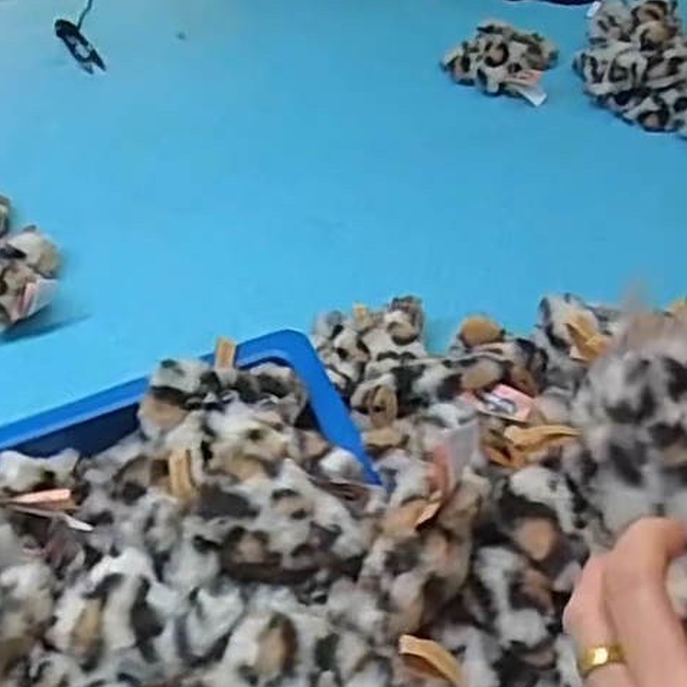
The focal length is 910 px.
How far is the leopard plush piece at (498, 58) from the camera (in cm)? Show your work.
Opposite edges: (440, 65), (546, 92)
True size ≈ 11.5 cm
Size in the image = √((546 − 440)² + (92 − 65)²) = 109 px
Depth = focal length × true size / size in the image = 910 × 11.5 / 109 = 96.0 cm
